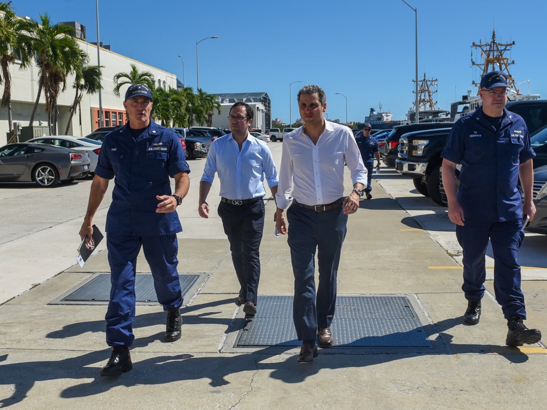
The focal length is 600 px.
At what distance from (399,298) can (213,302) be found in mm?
1756

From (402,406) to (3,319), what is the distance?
3542 millimetres

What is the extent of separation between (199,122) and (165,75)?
9191 millimetres

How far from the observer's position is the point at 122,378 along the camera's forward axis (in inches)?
157

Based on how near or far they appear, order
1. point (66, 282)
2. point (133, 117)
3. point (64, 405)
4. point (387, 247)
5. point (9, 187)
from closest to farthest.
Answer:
1. point (64, 405)
2. point (133, 117)
3. point (66, 282)
4. point (387, 247)
5. point (9, 187)

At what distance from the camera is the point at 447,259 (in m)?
7.29

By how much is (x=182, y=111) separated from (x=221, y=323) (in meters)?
55.5

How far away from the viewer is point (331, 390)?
3739 millimetres

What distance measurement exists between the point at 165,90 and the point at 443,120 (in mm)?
31014

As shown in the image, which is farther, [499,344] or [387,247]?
[387,247]

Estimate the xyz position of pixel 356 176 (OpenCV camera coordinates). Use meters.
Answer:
(0.60, -0.21, 4.29)

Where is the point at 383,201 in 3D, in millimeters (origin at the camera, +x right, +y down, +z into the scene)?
(2425, -68, 13232)

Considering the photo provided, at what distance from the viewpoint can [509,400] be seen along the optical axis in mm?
3531

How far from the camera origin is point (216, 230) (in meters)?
9.60

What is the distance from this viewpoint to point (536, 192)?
7407 mm

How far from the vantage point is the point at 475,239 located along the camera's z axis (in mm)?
4622

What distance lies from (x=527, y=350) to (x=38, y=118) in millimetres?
35717

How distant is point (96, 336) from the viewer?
15.7ft

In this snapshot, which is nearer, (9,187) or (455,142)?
(455,142)

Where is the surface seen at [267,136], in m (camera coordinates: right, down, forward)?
(-0.61, -7.59, 66.58)

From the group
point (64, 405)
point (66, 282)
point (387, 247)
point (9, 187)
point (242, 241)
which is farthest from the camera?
point (9, 187)

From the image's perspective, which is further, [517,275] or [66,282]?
[66,282]

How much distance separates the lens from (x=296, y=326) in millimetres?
4205
